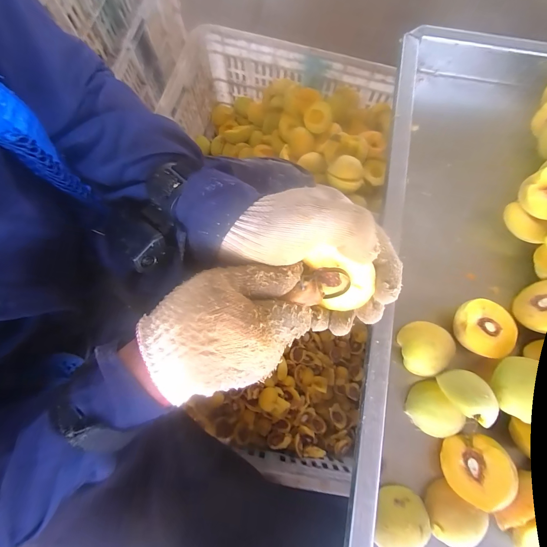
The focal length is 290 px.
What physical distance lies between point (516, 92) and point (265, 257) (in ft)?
1.77

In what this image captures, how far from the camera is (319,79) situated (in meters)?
0.68

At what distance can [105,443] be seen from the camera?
0.650 ft

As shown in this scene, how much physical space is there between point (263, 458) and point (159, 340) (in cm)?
37.3

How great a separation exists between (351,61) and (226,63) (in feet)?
0.98

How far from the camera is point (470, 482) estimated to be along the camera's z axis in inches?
11.57

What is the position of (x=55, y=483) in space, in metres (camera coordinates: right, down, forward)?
(-0.151, 0.146, 0.201)

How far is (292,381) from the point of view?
523mm

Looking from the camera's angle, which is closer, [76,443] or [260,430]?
[76,443]

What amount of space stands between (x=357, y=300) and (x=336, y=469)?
380 millimetres

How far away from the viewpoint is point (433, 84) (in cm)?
47.3

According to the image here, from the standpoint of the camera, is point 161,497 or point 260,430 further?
point 260,430

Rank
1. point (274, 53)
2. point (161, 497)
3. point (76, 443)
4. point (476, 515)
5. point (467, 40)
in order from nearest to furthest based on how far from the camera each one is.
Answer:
1. point (76, 443)
2. point (476, 515)
3. point (161, 497)
4. point (467, 40)
5. point (274, 53)

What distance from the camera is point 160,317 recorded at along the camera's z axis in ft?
0.65

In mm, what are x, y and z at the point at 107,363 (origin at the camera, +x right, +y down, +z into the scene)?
(-109, 59, 190)

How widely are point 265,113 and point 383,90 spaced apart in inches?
11.33

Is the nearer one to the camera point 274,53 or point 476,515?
point 476,515

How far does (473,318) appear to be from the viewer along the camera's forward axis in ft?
1.08

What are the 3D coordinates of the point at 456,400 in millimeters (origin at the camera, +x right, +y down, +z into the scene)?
(190, 132, 301)

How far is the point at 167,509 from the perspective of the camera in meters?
0.32

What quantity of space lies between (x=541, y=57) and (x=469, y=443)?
1.760 feet

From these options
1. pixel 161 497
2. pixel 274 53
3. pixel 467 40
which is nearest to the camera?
pixel 161 497

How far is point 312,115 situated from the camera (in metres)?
0.64
